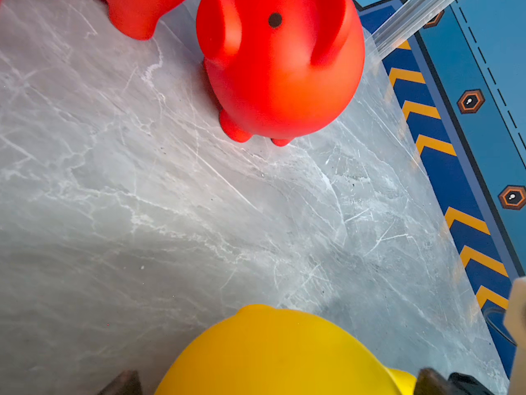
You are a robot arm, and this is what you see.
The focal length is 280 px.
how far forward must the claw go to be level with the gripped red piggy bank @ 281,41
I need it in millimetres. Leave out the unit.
111
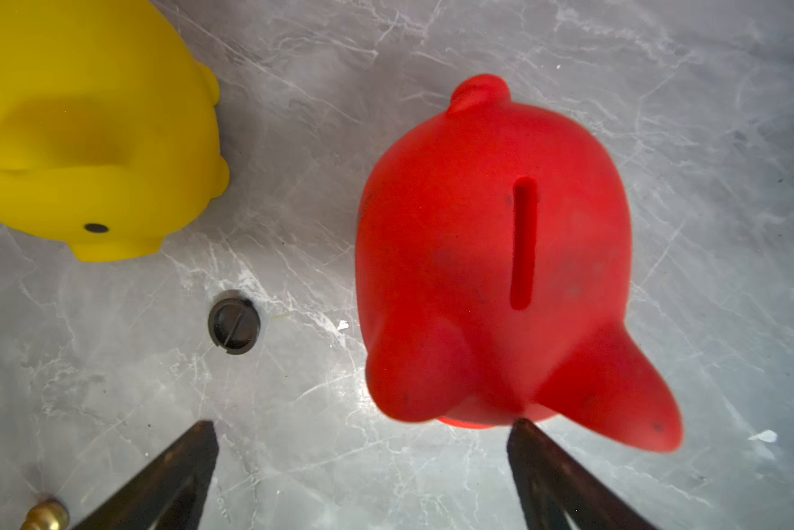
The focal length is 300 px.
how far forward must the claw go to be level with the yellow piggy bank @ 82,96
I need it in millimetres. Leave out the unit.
56
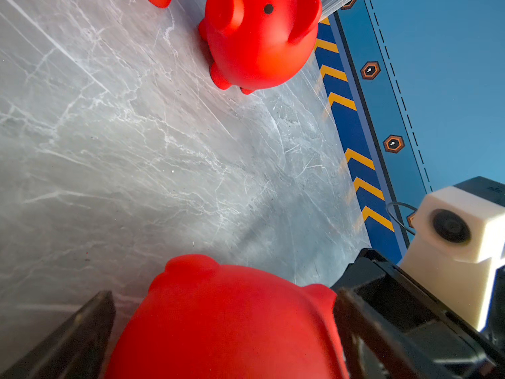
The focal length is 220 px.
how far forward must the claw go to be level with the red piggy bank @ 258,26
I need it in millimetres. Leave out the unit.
143
